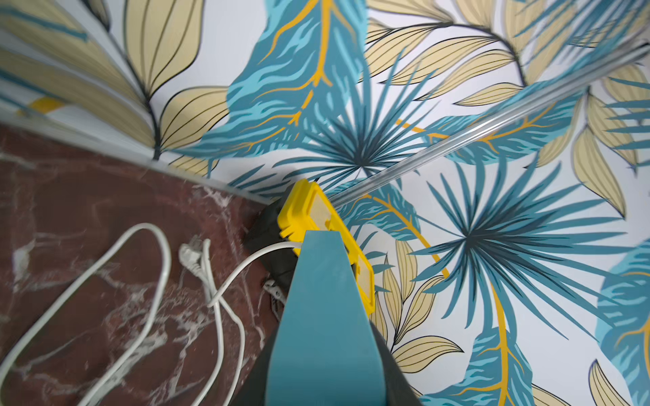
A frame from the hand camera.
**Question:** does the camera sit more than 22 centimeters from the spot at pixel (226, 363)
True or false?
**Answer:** true

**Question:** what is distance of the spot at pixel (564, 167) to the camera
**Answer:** about 55.8 centimeters

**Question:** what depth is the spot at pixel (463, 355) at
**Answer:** about 57.6 centimeters

